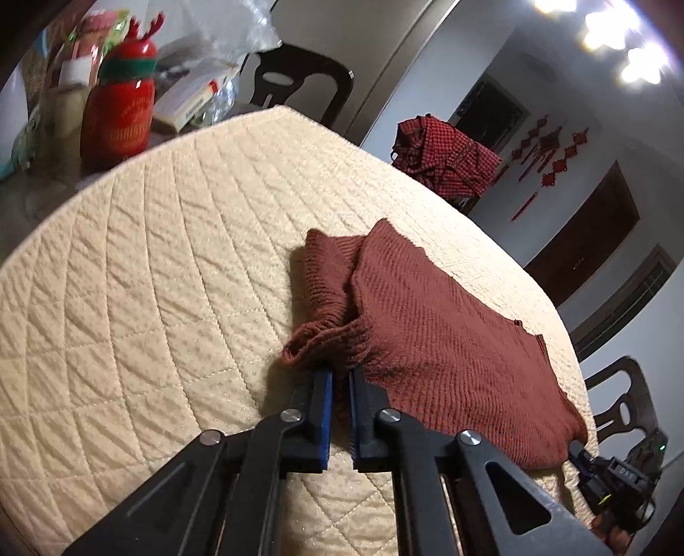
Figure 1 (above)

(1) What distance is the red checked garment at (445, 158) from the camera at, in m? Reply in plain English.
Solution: The range from the camera to the red checked garment at (445, 158) is 0.877 m.
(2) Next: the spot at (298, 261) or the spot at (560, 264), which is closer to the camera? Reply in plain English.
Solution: Between the spot at (298, 261) and the spot at (560, 264), the lens is nearest to the spot at (298, 261).
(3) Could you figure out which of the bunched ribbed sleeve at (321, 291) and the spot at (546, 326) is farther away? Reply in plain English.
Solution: Of the bunched ribbed sleeve at (321, 291) and the spot at (546, 326), the camera is farther from the spot at (546, 326).
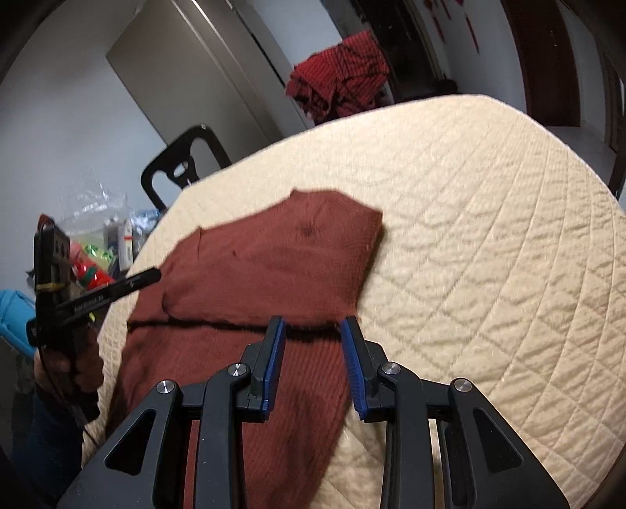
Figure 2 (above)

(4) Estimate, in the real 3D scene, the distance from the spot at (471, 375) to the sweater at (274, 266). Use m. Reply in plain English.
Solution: The sweater at (274, 266) lies at a distance from the spot at (471, 375) of about 0.171 m.
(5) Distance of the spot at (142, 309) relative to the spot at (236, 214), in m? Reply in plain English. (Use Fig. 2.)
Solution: The distance separating the spot at (236, 214) and the spot at (142, 309) is roughly 0.192 m.
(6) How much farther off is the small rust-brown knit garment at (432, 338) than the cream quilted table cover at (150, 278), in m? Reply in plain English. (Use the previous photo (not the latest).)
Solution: The camera's distance to the small rust-brown knit garment at (432, 338) is greater than its distance to the cream quilted table cover at (150, 278) by 0.061 m.
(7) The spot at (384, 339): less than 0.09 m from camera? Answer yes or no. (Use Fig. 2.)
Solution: No
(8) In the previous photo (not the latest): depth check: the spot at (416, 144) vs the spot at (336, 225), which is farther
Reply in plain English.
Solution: As for the spot at (416, 144) and the spot at (336, 225), the farther away is the spot at (416, 144).
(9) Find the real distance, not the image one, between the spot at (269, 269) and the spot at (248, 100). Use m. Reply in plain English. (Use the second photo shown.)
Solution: Straight-line distance, the spot at (269, 269) to the spot at (248, 100): 0.969 m.
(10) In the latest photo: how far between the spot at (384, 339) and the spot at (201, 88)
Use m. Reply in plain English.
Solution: The real-world distance between the spot at (384, 339) and the spot at (201, 88) is approximately 1.178 m.
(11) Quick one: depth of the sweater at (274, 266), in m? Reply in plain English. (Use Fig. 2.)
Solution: The estimated depth of the sweater at (274, 266) from the camera is 0.207 m.
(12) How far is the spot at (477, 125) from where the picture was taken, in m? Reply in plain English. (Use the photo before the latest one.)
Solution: The camera is separated from the spot at (477, 125) by 2.461 m.
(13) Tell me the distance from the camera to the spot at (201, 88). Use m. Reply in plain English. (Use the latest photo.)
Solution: In camera coordinates, the spot at (201, 88) has a depth of 0.789 m.
